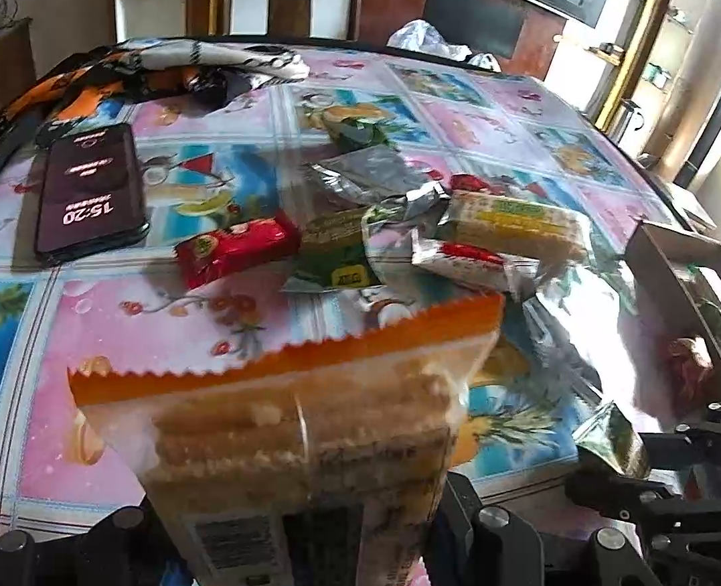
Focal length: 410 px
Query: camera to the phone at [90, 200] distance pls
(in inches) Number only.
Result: 8.7
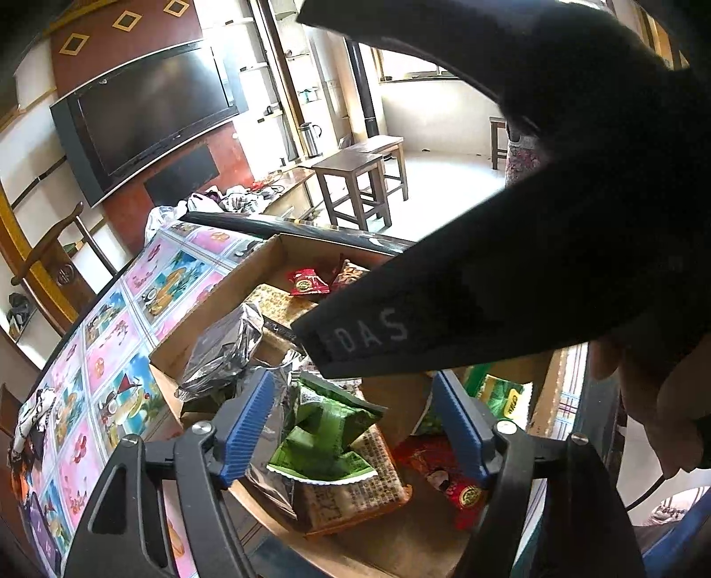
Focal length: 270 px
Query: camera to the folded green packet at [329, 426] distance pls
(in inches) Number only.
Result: 4.7
